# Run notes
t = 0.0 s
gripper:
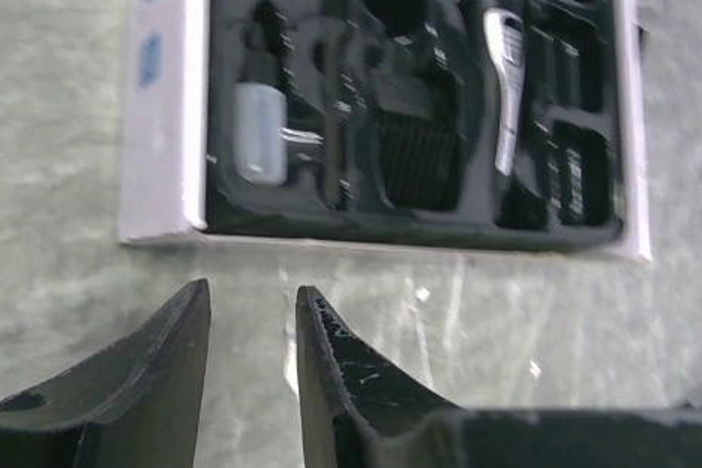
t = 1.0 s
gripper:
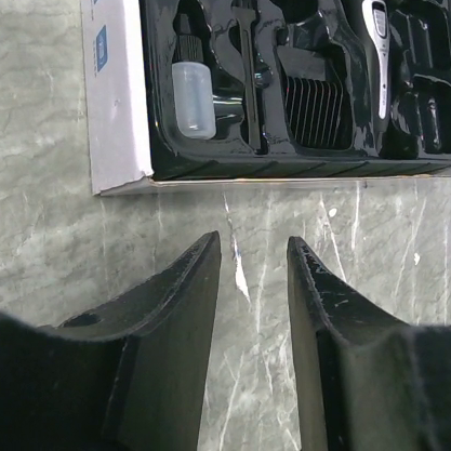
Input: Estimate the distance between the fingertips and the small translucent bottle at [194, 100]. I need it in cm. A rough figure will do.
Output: ~7 cm
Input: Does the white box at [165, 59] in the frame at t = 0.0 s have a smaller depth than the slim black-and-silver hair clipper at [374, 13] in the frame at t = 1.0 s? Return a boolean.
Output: true
